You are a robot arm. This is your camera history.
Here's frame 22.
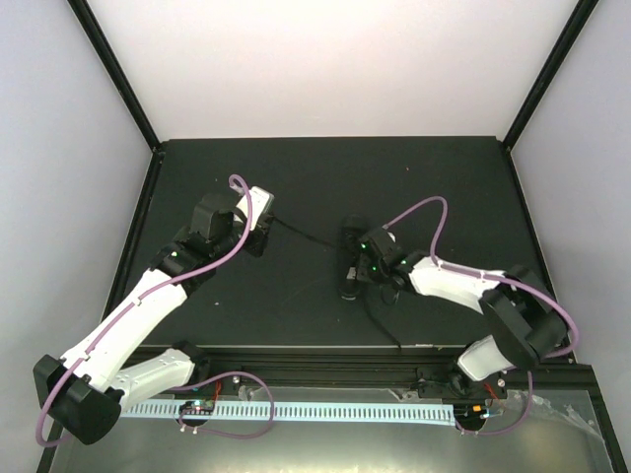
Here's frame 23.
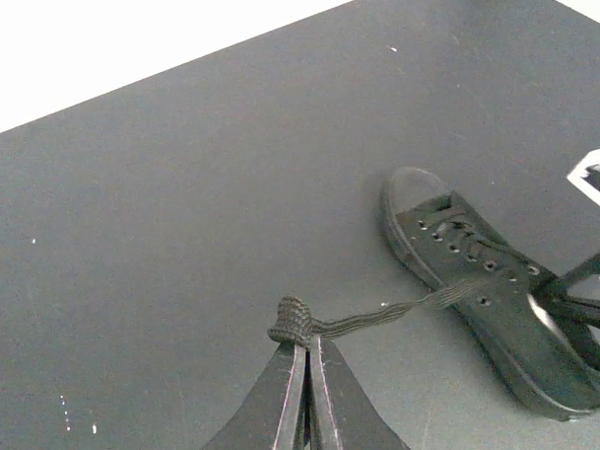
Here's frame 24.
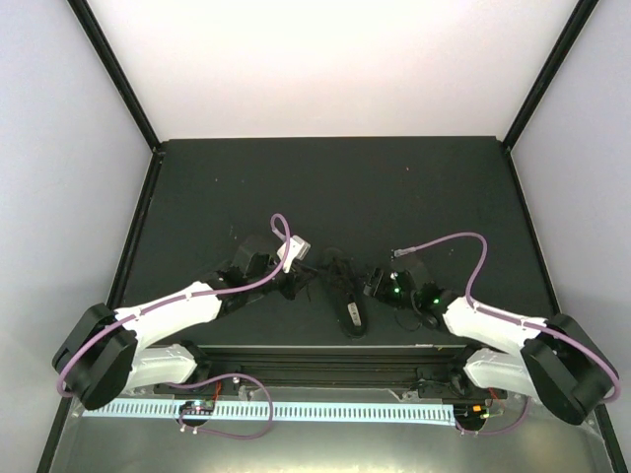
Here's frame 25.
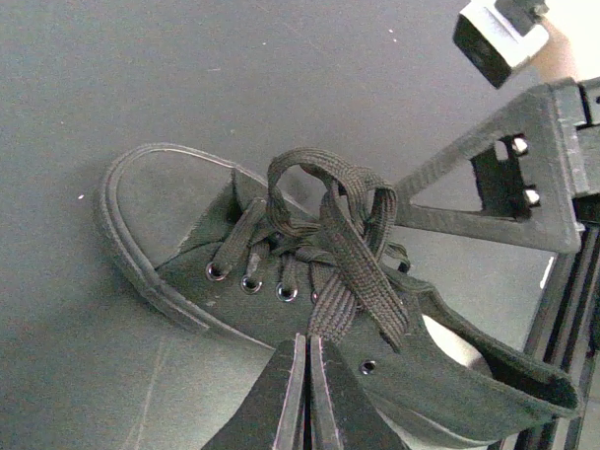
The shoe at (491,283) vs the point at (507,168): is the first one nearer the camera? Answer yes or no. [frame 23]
Yes
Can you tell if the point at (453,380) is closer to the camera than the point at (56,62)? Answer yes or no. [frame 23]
Yes
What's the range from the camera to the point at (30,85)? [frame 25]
22.1 centimetres
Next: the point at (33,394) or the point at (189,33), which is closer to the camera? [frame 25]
The point at (33,394)
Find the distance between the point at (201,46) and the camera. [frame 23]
54.7 centimetres
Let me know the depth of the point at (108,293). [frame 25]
18.8 centimetres
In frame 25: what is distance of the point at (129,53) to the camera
25.9 centimetres
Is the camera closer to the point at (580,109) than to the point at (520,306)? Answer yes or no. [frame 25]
Yes
